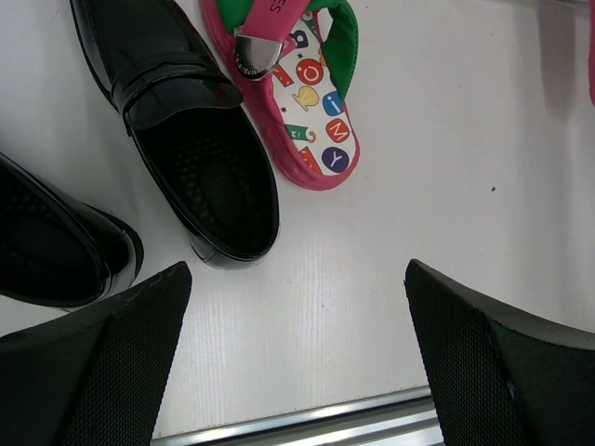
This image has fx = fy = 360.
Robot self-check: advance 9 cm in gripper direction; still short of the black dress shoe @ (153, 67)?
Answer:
yes
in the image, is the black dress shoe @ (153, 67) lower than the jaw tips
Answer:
no
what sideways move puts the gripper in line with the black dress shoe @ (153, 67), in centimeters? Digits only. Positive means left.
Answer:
10.1
